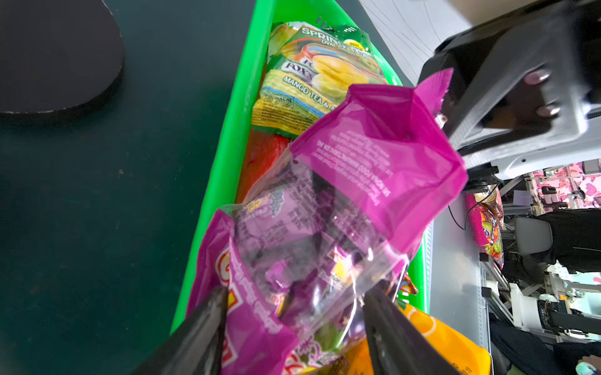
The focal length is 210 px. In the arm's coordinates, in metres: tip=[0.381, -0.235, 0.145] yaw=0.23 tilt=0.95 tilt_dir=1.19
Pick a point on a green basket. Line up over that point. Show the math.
Green basket: pixel (218, 190)
Where the gripper would land: (208, 271)
Error right in the picture ≈ -0.025 m, ignoring height (the point only appears right of the landing spot because of the viewpoint)
Error up in the picture ≈ 0.053 m
Picture right, in the arm's axes = (cos(yaw), sin(yaw)) = (cos(0.23), sin(0.23)) = (0.974, 0.228)
Picture up, in the arm's axes = (-sin(yaw), cos(yaw)) = (-0.228, 0.974)
Move = error right × picture right + error up × picture up = -0.025 × (0.974, 0.228) + 0.053 × (-0.228, 0.974) = (-0.036, 0.046) m
Target = tip + move = (0.381, -0.235) + (-0.036, 0.046) = (0.345, -0.189) m
Length of the move = √((-0.036)² + 0.046²) = 0.058 m
Lined up to begin with (within 0.02 m)? 0.058 ≥ 0.02, so no
